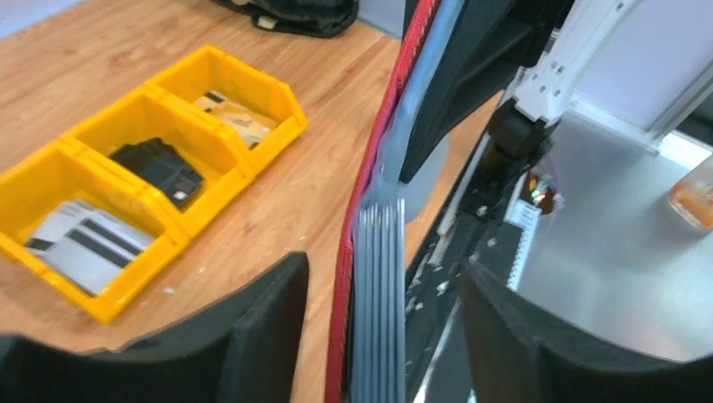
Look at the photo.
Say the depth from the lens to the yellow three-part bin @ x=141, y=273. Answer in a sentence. The camera is separated from the yellow three-part bin @ x=141, y=273 by 468 mm.
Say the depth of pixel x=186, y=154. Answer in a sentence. The camera is separated from pixel x=186, y=154 by 603 mm.
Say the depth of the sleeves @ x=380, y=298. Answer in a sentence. The camera is separated from the sleeves @ x=380, y=298 by 132 mm.
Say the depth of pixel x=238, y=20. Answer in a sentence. The camera is separated from pixel x=238, y=20 by 804 mm.
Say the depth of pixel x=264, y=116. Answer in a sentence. The camera is separated from pixel x=264, y=116 by 656 mm.
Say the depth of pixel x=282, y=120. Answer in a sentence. The camera is separated from pixel x=282, y=120 by 645 mm.
